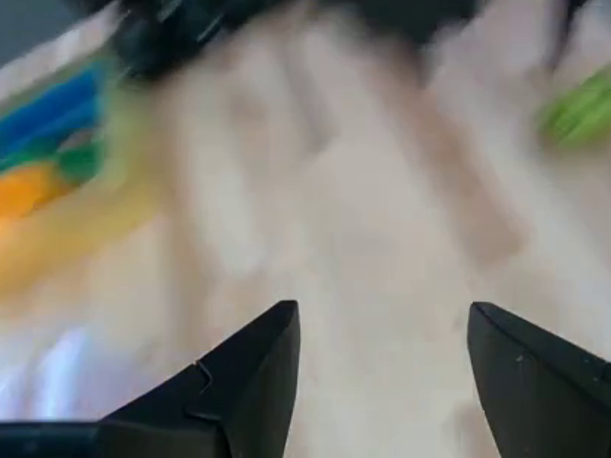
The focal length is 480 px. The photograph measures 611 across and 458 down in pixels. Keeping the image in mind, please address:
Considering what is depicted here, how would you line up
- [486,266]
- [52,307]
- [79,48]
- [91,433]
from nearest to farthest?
[91,433] → [486,266] → [52,307] → [79,48]

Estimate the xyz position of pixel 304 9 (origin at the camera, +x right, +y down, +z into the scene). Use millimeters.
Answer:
(0, -229, 509)

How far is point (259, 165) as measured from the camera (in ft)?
1.38

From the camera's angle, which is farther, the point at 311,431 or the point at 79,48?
the point at 79,48

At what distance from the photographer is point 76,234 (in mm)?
421

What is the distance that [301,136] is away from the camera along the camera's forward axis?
0.42 meters

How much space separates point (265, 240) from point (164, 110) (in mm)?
221

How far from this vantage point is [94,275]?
430 mm

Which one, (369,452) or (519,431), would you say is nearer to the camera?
(519,431)

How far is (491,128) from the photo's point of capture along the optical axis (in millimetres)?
347

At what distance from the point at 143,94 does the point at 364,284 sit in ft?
1.18

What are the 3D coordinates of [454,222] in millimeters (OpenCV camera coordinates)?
(101, -5, 321)

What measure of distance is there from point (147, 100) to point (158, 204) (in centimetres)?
15.0

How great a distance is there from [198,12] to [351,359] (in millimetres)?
408

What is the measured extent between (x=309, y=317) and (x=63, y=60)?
1.757 ft

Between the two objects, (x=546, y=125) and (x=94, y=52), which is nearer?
(x=546, y=125)

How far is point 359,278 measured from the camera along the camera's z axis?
12.92 inches

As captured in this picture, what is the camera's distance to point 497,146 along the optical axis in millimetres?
337

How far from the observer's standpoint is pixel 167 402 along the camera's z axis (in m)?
0.06

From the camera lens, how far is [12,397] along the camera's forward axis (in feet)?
1.00

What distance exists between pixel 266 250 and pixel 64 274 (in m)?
0.20

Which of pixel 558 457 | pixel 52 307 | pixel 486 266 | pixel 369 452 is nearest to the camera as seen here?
pixel 558 457

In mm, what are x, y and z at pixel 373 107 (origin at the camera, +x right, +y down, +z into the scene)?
(58, -101, 403)
